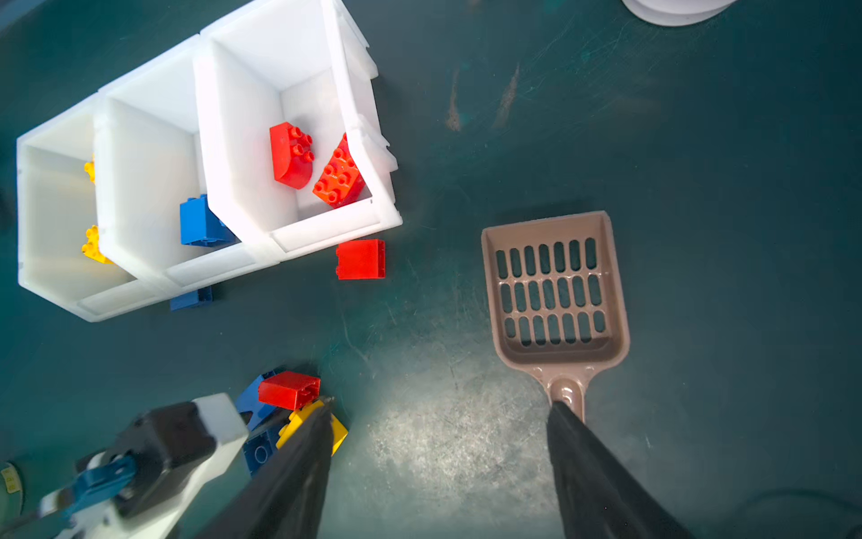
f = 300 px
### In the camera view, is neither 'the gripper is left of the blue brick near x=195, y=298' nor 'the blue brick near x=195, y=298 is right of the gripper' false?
no

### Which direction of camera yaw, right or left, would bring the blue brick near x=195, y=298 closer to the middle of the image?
left

